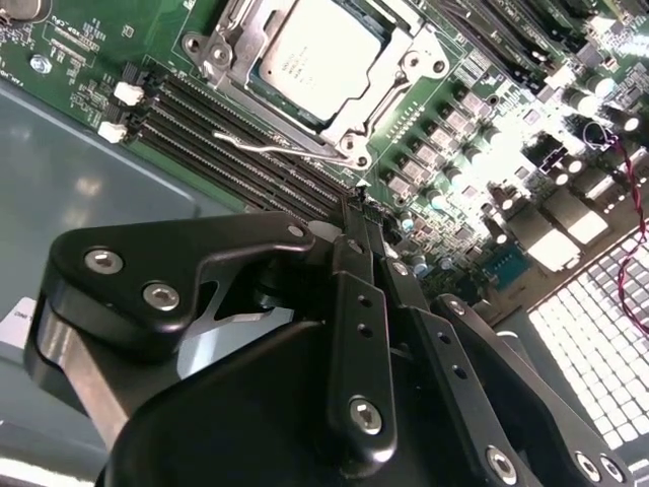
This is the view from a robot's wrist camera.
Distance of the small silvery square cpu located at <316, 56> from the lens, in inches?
6.7 inches.
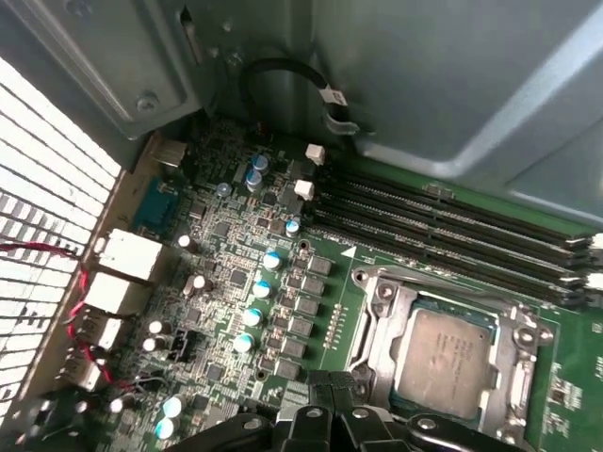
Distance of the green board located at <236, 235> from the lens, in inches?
7.6 inches.
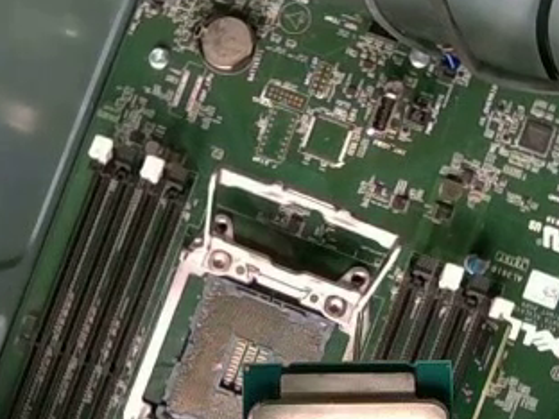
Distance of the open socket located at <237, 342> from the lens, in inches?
10.7 inches.
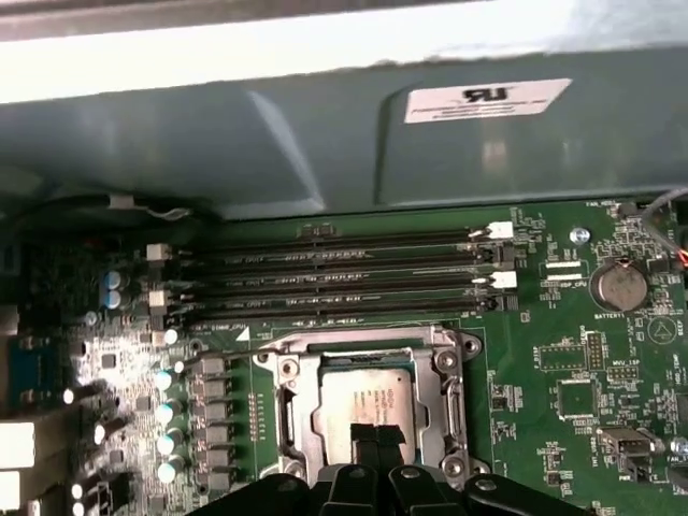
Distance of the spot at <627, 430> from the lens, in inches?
7.1 inches.
